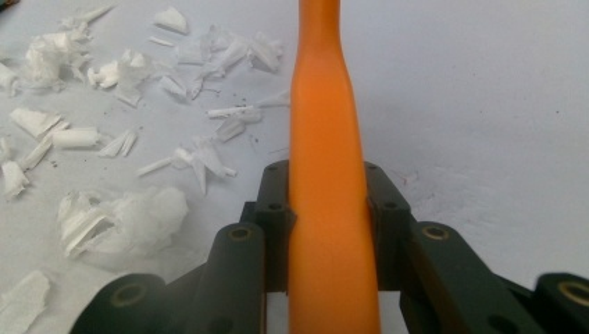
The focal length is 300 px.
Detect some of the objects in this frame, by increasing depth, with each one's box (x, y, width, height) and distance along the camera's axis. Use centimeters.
crumpled white tissue: [58, 186, 130, 70], 14.5 cm
white paper scrap: [136, 157, 36, 20], 16.6 cm
white paper scrap: [193, 136, 33, 41], 17.0 cm
white paper scrap: [53, 127, 47, 22], 17.1 cm
white paper scrap: [121, 131, 17, 26], 17.3 cm
white paper scrap: [10, 109, 51, 32], 17.7 cm
white paper scrap: [215, 117, 31, 25], 17.7 cm
crumpled white tissue: [88, 61, 31, 28], 19.6 cm
crumpled white tissue: [115, 50, 39, 57], 19.9 cm
crumpled white tissue: [25, 31, 65, 59], 20.0 cm
white paper scrap: [154, 7, 35, 28], 22.3 cm

